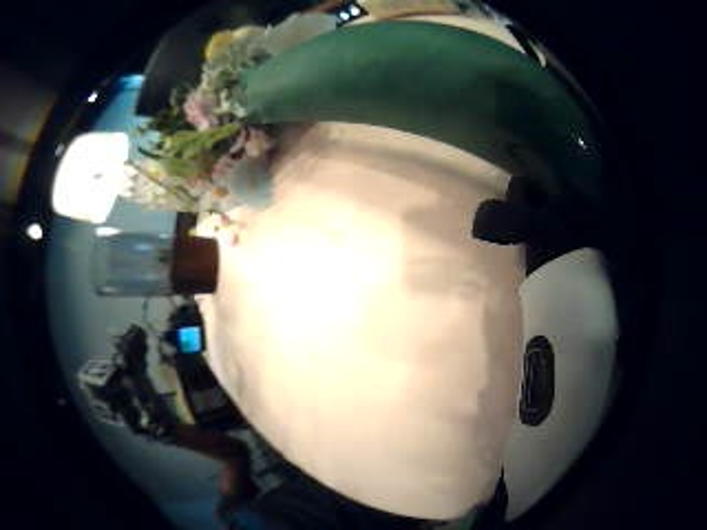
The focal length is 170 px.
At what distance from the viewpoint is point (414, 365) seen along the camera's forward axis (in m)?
0.08

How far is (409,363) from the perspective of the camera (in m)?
0.08

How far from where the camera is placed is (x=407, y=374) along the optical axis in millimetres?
84
